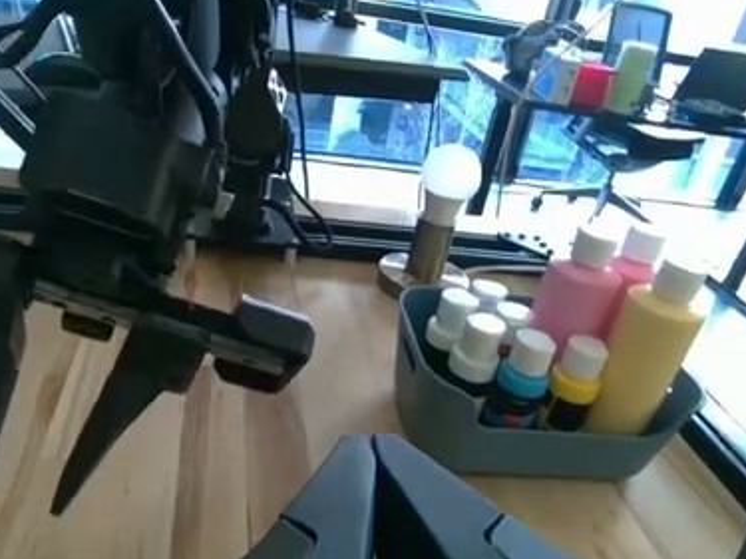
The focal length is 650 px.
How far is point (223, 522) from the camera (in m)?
0.389
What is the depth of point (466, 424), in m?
0.419
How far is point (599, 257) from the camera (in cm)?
43.1
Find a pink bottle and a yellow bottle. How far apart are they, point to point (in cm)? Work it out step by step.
Pink bottle: at (577, 287), depth: about 43.3 cm
Yellow bottle: at (657, 323), depth: about 40.9 cm
Offset across the image: about 4.8 cm
Depth offset = 43.3 - 40.9 = 2.4 cm
Straight-line distance = sqrt(offset across the image^2 + depth offset^2) = sqrt(4.8^2 + 2.4^2) = 5.4 cm
